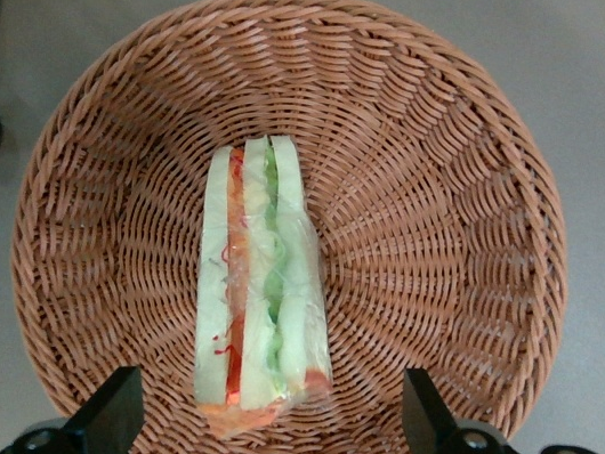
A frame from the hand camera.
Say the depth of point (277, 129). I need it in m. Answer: 0.265 metres
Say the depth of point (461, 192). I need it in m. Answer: 0.250 metres
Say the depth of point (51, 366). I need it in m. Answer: 0.247 metres
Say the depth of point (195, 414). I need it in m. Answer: 0.280 metres
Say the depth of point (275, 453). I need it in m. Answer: 0.271 metres
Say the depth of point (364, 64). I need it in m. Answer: 0.236 metres
